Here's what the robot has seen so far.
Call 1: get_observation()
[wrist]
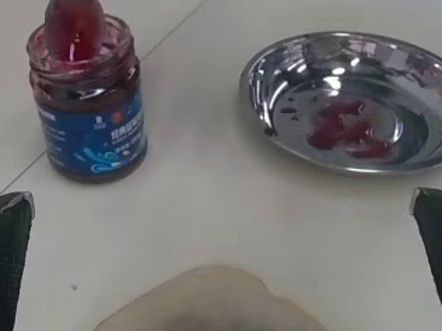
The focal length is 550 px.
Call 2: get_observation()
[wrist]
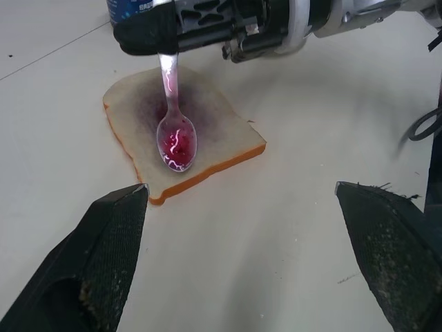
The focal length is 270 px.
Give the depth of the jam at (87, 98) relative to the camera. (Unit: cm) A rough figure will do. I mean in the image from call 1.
Estimated at 27 cm.
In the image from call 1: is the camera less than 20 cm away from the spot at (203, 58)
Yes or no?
no
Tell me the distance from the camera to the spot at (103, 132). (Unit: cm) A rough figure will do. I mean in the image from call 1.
The camera is 28 cm from the spot at (103, 132).
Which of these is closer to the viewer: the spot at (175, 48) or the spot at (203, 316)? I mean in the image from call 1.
I'd say the spot at (203, 316).
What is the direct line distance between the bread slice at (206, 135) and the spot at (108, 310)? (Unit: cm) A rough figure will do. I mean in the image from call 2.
I'd say 17 cm.
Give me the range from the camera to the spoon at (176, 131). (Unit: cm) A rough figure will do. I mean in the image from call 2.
Maybe 21 cm.
